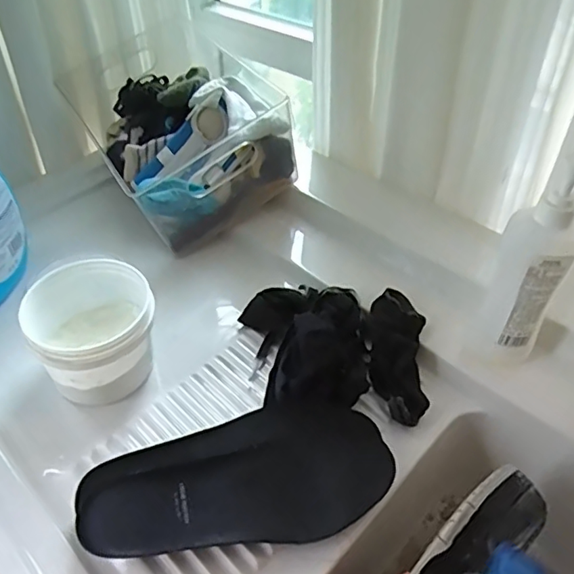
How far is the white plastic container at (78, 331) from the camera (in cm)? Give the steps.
Opposite edges: (87, 259), (87, 405)
Real size ≈ 15.3 cm
Size in pixels = 405 − 259 = 146 px
Focal length ≈ 540 px
Distance = focal length × real size / size in pixels = 540 × 15.3 / 146 = 56.6 cm
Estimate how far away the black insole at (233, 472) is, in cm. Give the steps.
Opposite edges: (76, 491), (395, 466)
Real size ≈ 28.1 cm
Size in pixels = √((395 − 76)² + (491 − 466)²) = 320 px
Distance = focal length × real size / size in pixels = 540 × 28.1 / 320 = 47.4 cm
